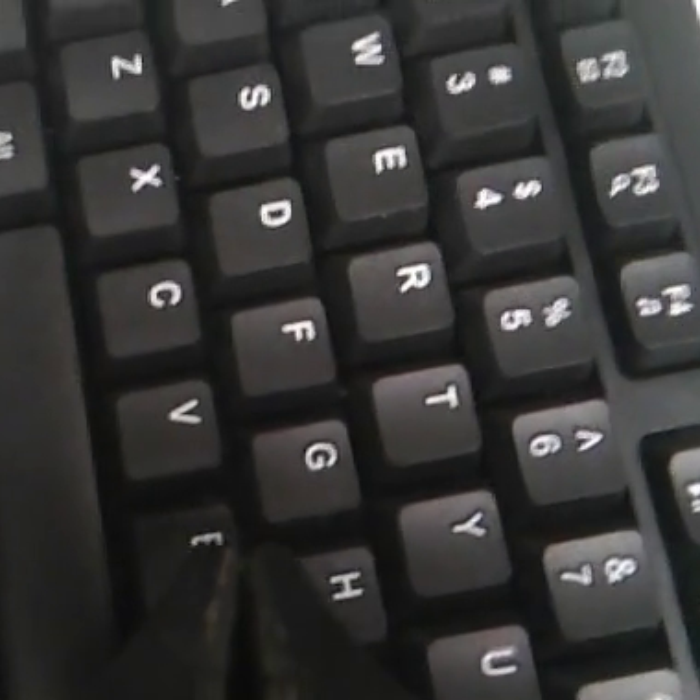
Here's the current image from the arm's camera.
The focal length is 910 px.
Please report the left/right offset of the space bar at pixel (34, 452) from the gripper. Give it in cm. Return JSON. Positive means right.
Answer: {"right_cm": -3.0}
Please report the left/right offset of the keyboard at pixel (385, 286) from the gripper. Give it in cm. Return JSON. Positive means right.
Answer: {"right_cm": 2.2}
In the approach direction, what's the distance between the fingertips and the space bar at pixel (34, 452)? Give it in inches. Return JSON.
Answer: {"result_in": 0.9}
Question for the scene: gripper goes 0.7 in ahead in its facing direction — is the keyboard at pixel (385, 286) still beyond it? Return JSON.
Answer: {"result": true}
